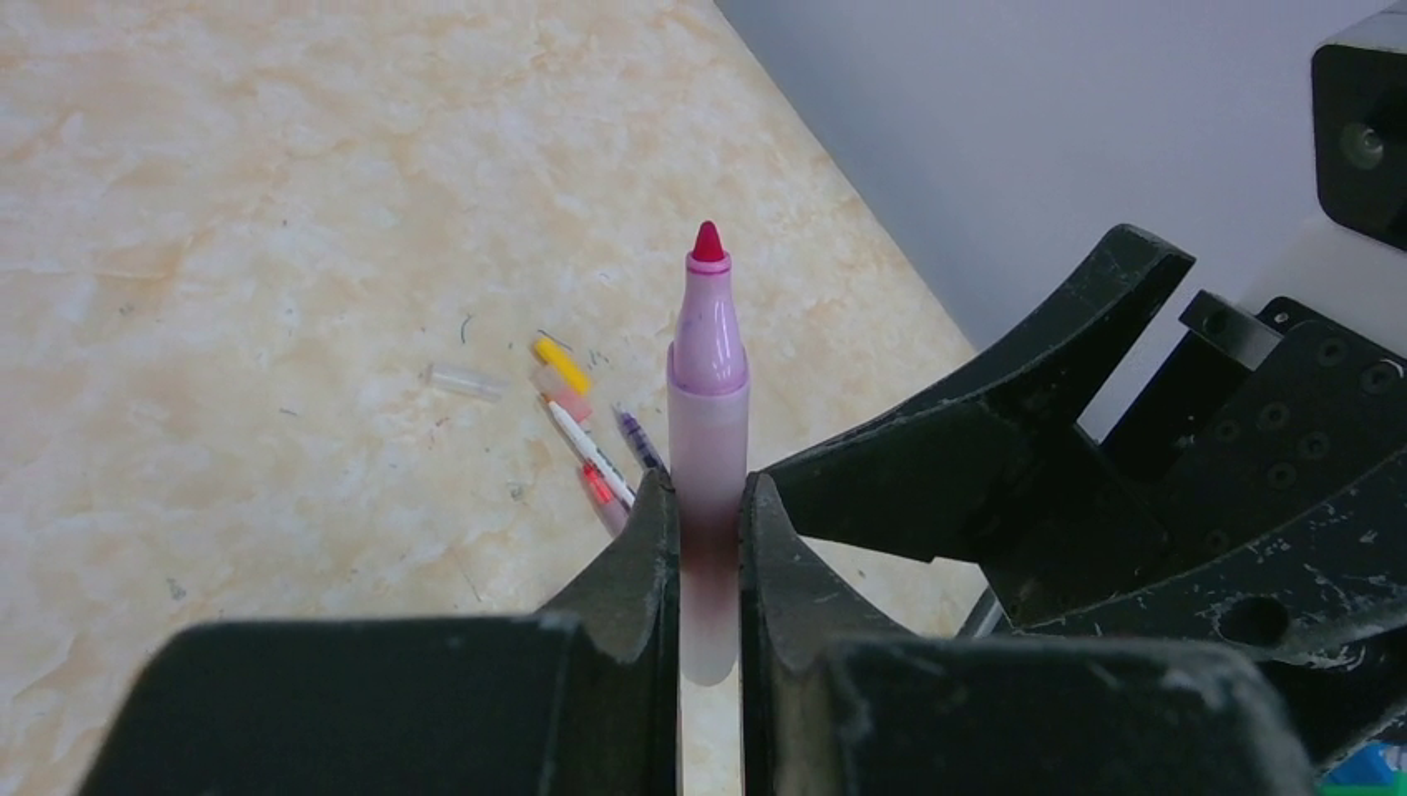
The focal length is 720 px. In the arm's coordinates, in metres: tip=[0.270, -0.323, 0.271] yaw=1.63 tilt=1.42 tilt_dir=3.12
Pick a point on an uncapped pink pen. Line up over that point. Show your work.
Uncapped pink pen: at (709, 380)
Spot straight below the gripper: (458, 672)
Error right in the image: about -0.019 m, ignoring height (the point only appears right of the landing spot because of the viewpoint)
Error up in the image: about 0.003 m
Image right, in the arm's axes = (cos(yaw), sin(yaw)) = (cos(1.63), sin(1.63)) = (-0.059, 0.998)
Image up, in the arm's axes = (-sin(yaw), cos(yaw)) = (-0.998, -0.059)
Move = error right * image right + error up * image up = -0.019 * (-0.059, 0.998) + 0.003 * (-0.998, -0.059) = (-0.002, -0.019) m
New position = tip + move = (0.270, -0.323) + (-0.002, -0.019) = (0.268, -0.342) m
Distance to move = sqrt((-0.002)^2 + (-0.019)^2) = 0.019 m
Lined up before the move (within 0.02 m)? 0.019 < 0.02, so yes
